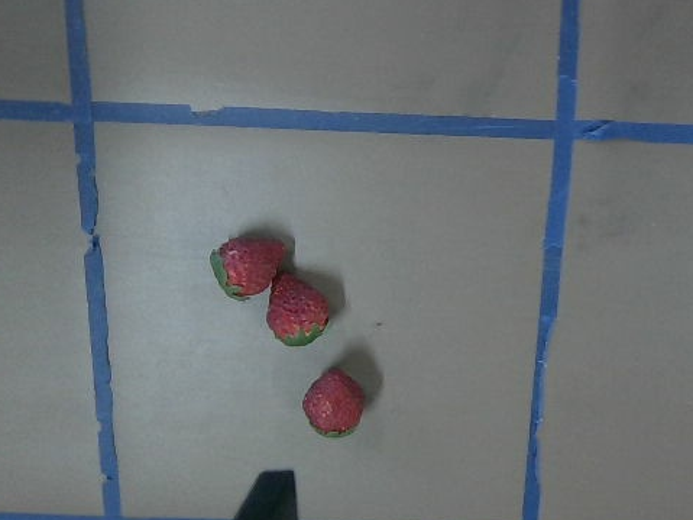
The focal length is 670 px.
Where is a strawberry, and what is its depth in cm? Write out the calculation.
Pixel: (333, 403)
Edges: (313, 426), (356, 383)
Size in the image = sqrt((356 - 313)^2 + (426 - 383)^2) = 61 px
Real size ≈ 3.1 cm
Distance = focal length * real size / size in the image = 670 * 3.1 / 61 = 34.0 cm
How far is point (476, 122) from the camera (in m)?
0.34
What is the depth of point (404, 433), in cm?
38.4
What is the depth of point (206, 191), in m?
0.35
